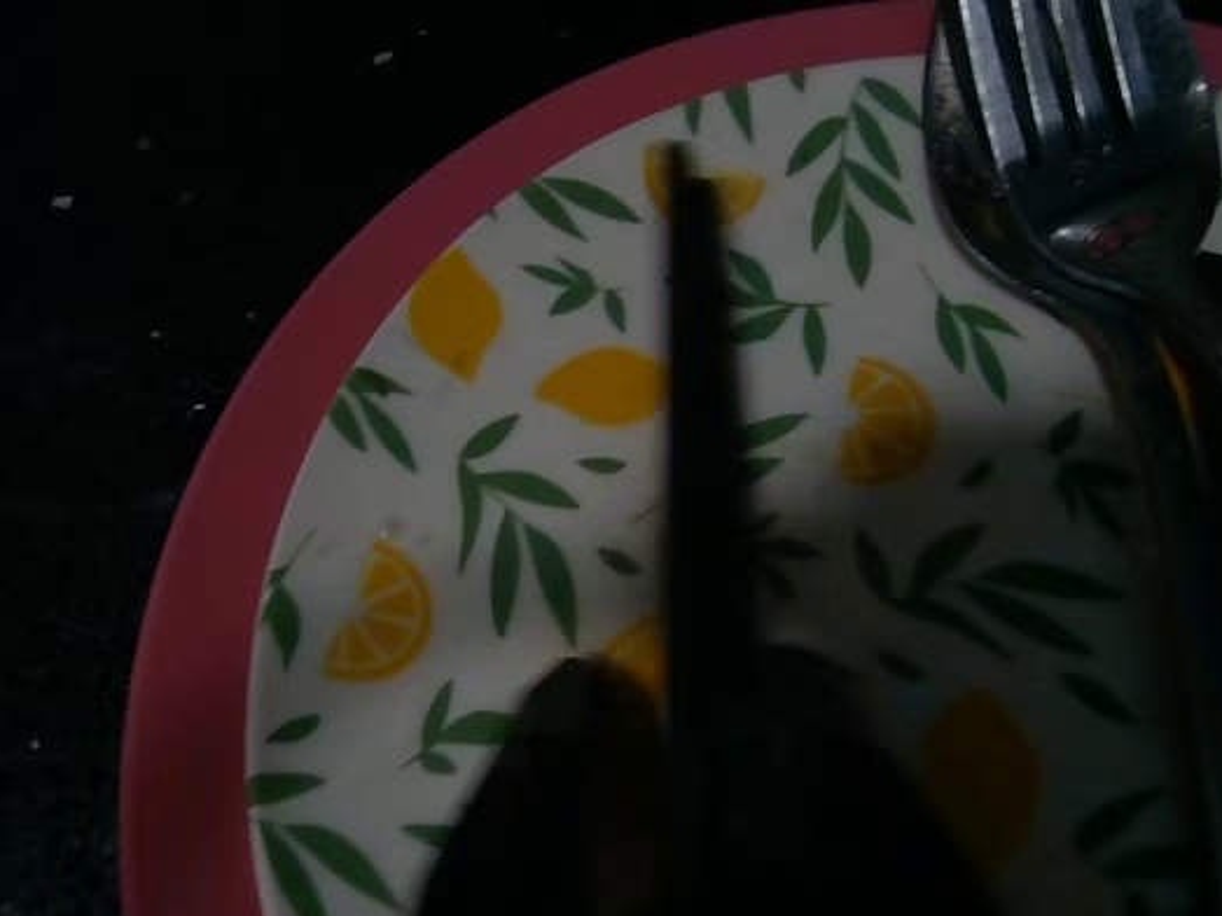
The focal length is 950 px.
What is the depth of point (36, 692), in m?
0.132
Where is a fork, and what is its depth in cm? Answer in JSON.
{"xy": [1089, 92], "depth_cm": 13.8}
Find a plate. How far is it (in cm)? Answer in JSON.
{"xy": [949, 538], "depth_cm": 12.4}
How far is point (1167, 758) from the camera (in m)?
0.110
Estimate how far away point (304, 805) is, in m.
0.110
